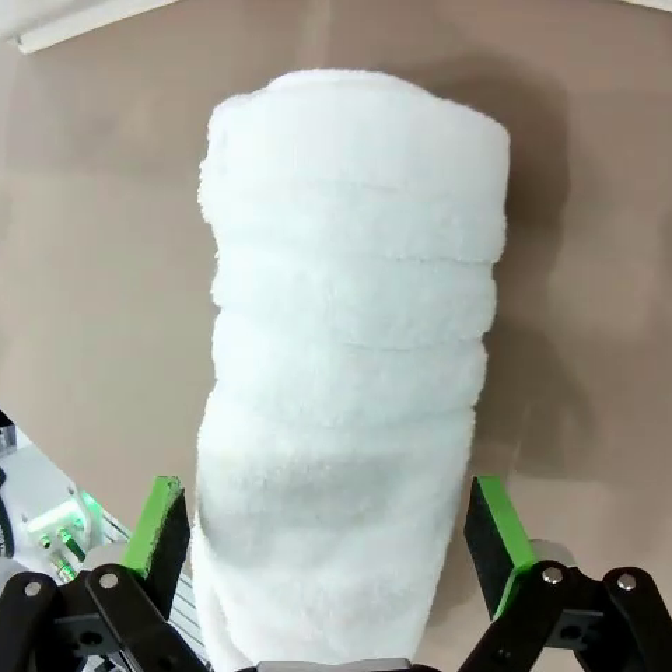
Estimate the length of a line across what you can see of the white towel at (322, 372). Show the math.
Physical size ≈ 6.4 cm
Edges: (216, 370), (483, 376)
Apparent size = √((483 - 216)² + (376 - 370)²) = 267 px
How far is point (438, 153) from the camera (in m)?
0.098
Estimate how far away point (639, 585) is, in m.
0.083
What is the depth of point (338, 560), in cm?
11.7
